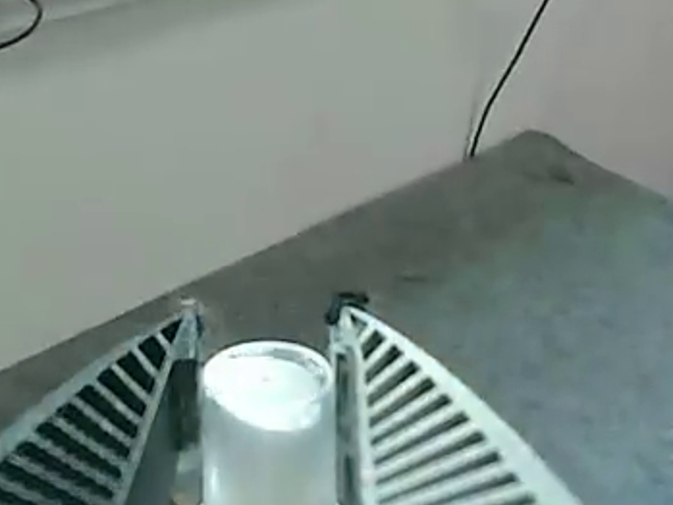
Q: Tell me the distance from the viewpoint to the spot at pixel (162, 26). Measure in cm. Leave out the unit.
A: 51.7
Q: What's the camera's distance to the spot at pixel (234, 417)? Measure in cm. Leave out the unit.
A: 12.8
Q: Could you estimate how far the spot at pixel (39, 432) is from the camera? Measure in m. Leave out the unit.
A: 0.103
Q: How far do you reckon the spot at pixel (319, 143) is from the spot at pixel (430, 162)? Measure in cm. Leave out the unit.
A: 14.2
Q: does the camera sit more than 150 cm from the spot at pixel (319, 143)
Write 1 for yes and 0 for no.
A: 0
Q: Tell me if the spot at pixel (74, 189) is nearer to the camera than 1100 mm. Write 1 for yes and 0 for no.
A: 1
